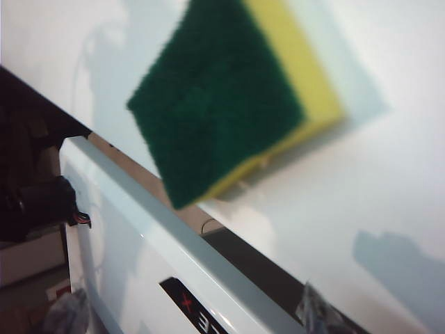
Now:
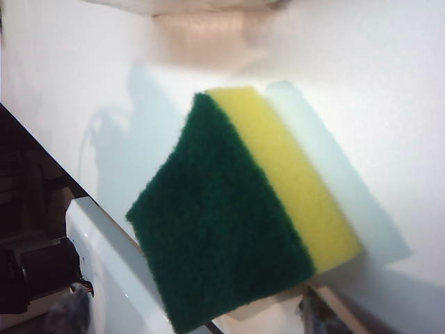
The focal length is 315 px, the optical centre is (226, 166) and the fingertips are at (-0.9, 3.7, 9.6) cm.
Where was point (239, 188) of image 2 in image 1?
[242, 52]
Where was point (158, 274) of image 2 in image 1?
[158, 157]
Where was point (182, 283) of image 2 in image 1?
[183, 163]
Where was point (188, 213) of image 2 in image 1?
[189, 96]
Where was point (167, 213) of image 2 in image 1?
[168, 97]
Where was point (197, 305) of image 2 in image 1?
[195, 178]
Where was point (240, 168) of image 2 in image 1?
[244, 29]
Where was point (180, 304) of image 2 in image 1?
[179, 179]
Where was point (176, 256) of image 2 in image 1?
[177, 138]
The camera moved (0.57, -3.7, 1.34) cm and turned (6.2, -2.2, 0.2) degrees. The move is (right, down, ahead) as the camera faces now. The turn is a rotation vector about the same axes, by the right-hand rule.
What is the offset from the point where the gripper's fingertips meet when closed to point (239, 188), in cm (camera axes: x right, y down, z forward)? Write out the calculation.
In image 1: (242, 52)
Lens distortion: small
With the camera's turn undone = (242, 52) rotated by (-6.2, 2.2, -0.2) degrees = (253, 89)
Parallax in y = 89 − 188 = -99 px
Pixels from centre = 89 − 166 = -77 px
Depth = (focal length × move down − pixels from centre × move ahead) ÷ parallax = (315 × (-3.7) − (-77) × 1.34) ÷ (-99) = (-1165.5 − (-103.18)) ÷ (-99) = -1062.32 ÷ (-99) = 10.7 cm
Right of the camera = (x − centre x) × depth ÷ focal length = (239 − 226) × 10.7 ÷ 315 = 0.4 cm
Down from the camera = (y − centre y) × depth ÷ focal length = (188 − 166) × 10.7 ÷ 315 = 0.7 cm
From the fingertips = (right, down, depth) − fingertips = (0.4, 0.7, 10.7) − (-0.9, 3.7, 9.6) = (1.3, -3.0, 1.1) cm
Between the fingers? no
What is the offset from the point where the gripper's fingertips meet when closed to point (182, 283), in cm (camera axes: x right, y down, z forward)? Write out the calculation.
In image 1: (183, 163)
Lens distortion: small
With the camera's turn undone = (183, 163) rotated by (-6.2, 2.2, -0.2) degrees = (195, 197)
Parallax in y = 197 − 283 = -86 px
Pixels from centre = 197 − 166 = 31 px
Depth = (focal length × move down − pixels from centre × move ahead) ÷ parallax = (315 × (-3.7) − 31 × 1.34) ÷ (-86) = (-1165.5 − 41.54) ÷ (-86) = -1207.04 ÷ (-86) = 14.0 cm
Right of the camera = (x − centre x) × depth ÷ focal length = (182 − 226) × 14.0 ÷ 315 = -2.0 cm
Down from the camera = (y − centre y) × depth ÷ focal length = (283 − 166) × 14.0 ÷ 315 = 5.2 cm
From the fingertips = (right, down, depth) − fingertips = (-2.0, 5.2, 14.0) − (-0.9, 3.7, 9.6) = (-1.1, 1.5, 4.4) cm
Between the fingers? no
